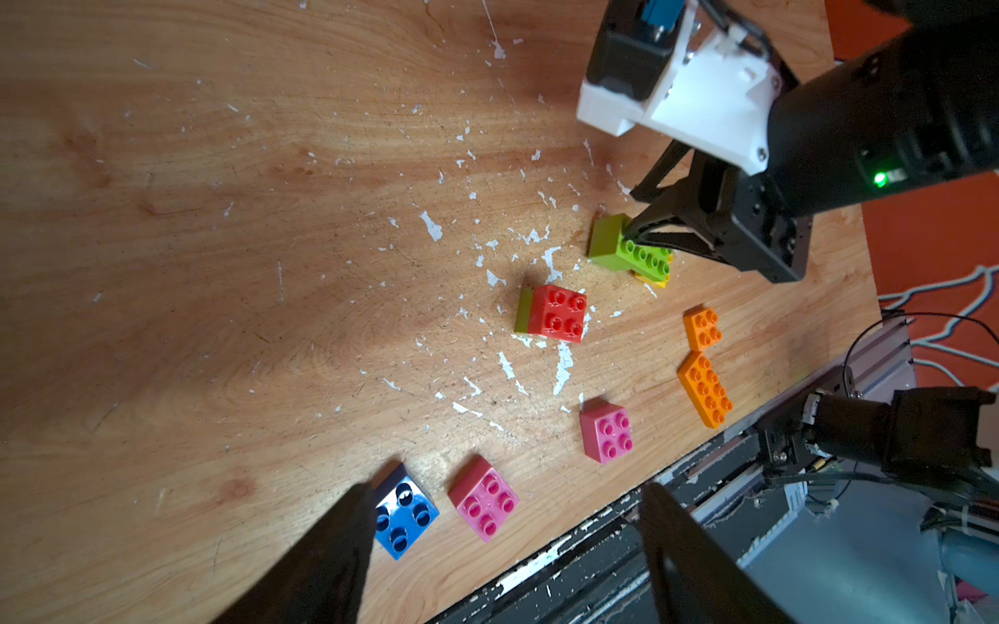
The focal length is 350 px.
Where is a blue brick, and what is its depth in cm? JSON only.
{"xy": [407, 512], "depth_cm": 20.0}
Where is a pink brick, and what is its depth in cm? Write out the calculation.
Location: (484, 499)
Edge pixels: (463, 477), (504, 522)
Apparent size = √((504 − 463)² + (522 − 477)²) = 61 px
Actual size ≈ 3.7 cm
Depth = focal length × actual size / apparent size = 350 × 3.7 / 61 = 21.2 cm
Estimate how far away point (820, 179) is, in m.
0.163
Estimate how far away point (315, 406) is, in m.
0.201
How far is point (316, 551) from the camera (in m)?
0.073
